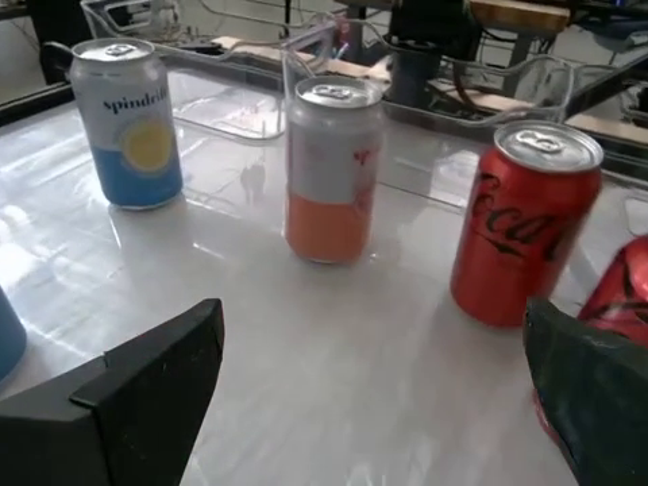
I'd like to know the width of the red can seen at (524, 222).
2.4 inches
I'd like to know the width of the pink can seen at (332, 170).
2.4 inches
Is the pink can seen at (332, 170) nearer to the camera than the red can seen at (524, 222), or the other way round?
the red can
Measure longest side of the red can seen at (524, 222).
5.1 inches
